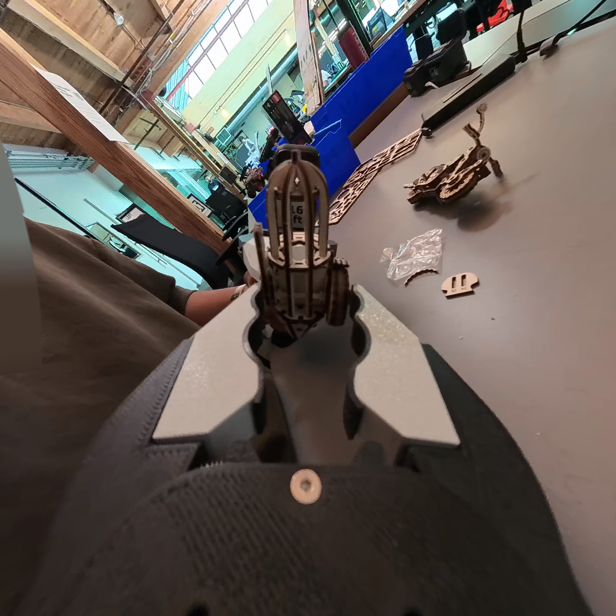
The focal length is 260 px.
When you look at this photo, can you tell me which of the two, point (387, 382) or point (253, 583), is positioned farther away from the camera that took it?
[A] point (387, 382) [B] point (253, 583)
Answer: A
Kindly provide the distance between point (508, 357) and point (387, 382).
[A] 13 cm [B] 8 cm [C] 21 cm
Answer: A
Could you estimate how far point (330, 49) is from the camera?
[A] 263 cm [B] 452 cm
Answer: B
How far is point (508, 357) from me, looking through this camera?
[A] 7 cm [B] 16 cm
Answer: B
